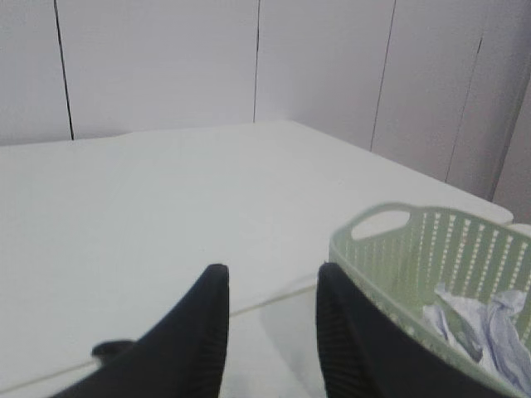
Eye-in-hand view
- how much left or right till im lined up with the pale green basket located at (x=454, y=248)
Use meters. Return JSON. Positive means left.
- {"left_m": -0.157}
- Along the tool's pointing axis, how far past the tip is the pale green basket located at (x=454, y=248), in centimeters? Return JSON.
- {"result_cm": 20.8}
